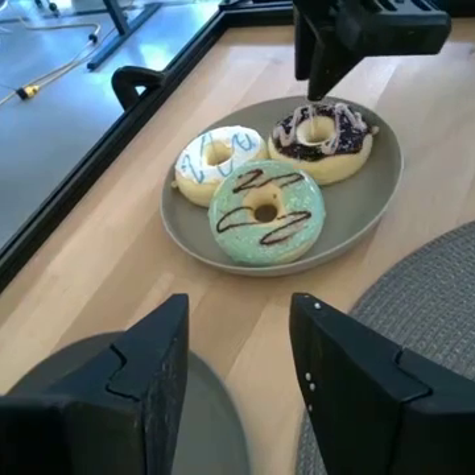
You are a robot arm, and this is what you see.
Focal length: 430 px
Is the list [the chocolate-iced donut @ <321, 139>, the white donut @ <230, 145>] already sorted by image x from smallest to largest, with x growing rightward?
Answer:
no
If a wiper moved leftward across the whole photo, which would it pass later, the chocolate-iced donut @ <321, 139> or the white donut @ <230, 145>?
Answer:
the white donut
